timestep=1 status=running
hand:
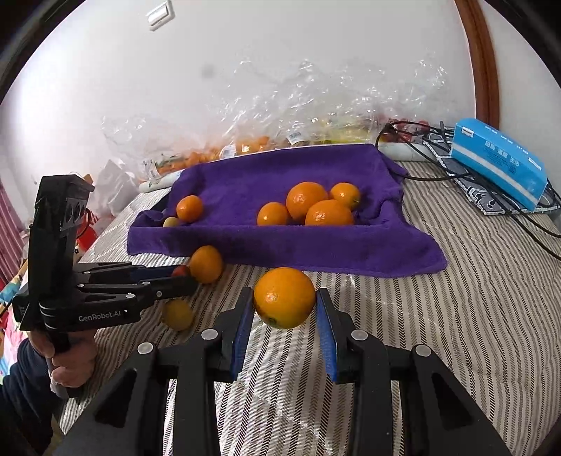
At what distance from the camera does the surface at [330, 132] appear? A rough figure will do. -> 13 in
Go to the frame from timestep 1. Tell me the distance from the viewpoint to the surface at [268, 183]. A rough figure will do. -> 13 in
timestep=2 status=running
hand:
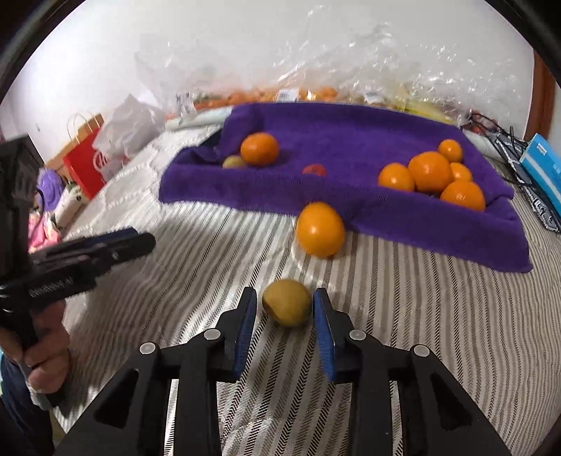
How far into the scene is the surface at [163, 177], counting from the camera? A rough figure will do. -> 8 in
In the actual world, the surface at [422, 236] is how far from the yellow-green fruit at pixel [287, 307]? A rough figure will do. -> 4 in
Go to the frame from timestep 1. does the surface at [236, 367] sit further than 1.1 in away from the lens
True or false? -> true
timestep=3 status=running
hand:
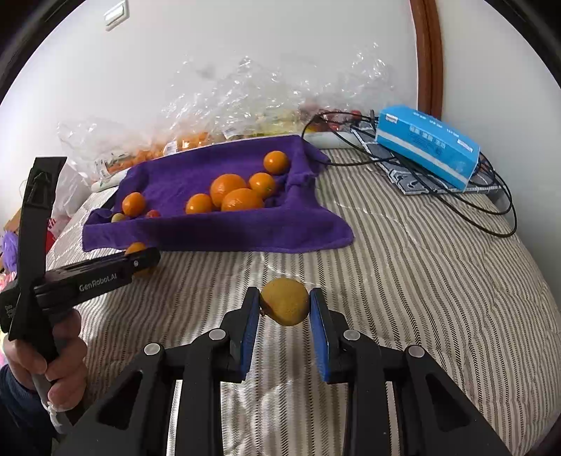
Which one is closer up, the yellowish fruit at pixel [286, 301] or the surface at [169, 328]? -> the yellowish fruit at pixel [286, 301]
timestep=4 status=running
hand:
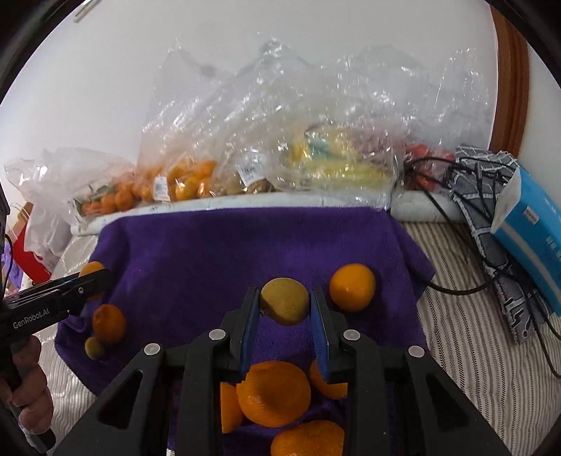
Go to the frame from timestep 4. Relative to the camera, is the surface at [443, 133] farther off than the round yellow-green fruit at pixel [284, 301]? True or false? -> true
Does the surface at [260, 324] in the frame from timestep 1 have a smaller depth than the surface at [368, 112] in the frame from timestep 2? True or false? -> true
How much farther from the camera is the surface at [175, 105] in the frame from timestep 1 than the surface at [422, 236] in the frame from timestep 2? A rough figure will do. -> 14 in
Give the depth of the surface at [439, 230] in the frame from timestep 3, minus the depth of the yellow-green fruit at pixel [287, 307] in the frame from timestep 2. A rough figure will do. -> 3 in
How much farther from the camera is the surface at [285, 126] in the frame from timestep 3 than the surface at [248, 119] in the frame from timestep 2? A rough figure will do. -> 3 in
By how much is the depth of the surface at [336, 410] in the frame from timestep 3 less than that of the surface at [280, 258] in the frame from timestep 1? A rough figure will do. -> 4 in
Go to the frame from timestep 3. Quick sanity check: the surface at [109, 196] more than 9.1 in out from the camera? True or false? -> true
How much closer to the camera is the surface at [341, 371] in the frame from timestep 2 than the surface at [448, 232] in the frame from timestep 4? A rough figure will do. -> 5 in
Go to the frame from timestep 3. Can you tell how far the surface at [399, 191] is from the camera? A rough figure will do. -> 10 in
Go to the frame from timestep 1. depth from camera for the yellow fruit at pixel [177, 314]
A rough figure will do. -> 6 in
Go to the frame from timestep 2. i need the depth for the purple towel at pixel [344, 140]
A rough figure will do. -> 10 in
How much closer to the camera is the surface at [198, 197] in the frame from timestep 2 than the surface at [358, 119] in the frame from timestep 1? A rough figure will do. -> 4 in
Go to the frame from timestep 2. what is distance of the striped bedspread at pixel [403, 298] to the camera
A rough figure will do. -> 5 in
